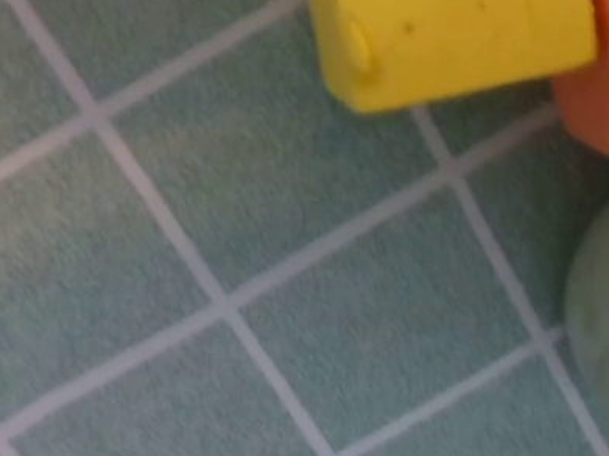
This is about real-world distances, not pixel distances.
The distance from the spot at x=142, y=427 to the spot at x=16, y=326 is 2.9 centimetres.
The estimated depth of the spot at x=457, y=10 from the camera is 12.7 centimetres.
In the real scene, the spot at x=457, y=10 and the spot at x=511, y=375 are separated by 8.3 centimetres, point to point.
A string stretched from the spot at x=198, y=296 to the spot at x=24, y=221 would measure 3.2 centimetres.
